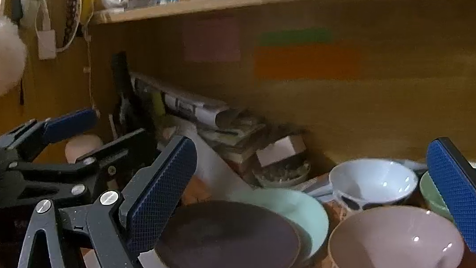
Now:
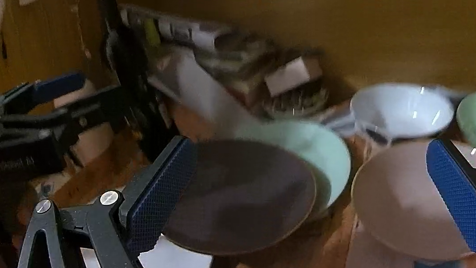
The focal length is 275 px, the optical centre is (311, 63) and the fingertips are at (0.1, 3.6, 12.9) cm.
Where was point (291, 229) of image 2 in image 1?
out of view
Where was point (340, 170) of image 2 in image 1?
[319, 230]
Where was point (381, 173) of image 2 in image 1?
[354, 229]
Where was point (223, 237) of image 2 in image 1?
out of view
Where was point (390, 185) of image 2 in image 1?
[361, 238]
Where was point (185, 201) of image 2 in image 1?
[189, 250]
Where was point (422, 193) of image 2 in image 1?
[389, 245]
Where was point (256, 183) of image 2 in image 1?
[248, 236]
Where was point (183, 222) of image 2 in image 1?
[187, 263]
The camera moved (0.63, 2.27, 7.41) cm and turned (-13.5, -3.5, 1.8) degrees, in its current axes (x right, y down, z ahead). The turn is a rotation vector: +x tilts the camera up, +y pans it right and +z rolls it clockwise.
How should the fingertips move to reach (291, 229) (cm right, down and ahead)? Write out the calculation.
Same point in image 1: out of view, so can't triangulate
Depth ≈ 20.0 cm
Right of the camera ≈ -1.6 cm
Down from the camera ≈ 13.8 cm
Offset = (right, down, depth) − fingertips = (-1.6, 13.8, 20.0) − (0.1, 3.6, 12.9) = (-1.7, 10.2, 7.1) cm
Would closing now pinch that exact spot? no
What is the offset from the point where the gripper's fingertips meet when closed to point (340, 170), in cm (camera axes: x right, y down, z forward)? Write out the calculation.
Same point in image 1: (319, 230)
Lens distortion: too large to triangulate
Depth ≈ 29.6 cm
Right of the camera ≈ 3.4 cm
Down from the camera ≈ 12.2 cm
Offset = (right, down, depth) − fingertips = (3.4, 12.2, 29.6) − (0.1, 3.6, 12.9) = (3.3, 8.6, 16.7) cm
Would closing now pinch that exact spot? no
